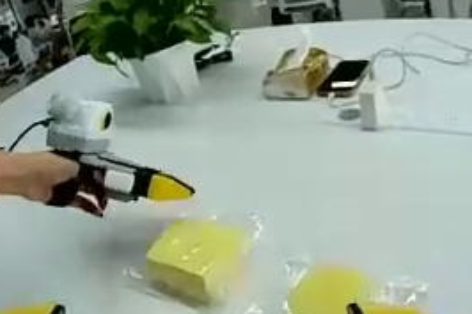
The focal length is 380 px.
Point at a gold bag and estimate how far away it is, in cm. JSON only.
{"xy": [302, 71], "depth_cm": 66.8}
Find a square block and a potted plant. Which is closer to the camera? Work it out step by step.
Square block: pixel (201, 256), depth: about 36.7 cm
Potted plant: pixel (153, 18), depth: about 73.8 cm
Comparison: 36.7 < 73.8
Answer: square block
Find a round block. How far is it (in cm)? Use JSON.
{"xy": [323, 309], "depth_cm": 27.1}
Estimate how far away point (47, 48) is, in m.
5.527
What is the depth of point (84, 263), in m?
0.471
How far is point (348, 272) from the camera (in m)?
0.291
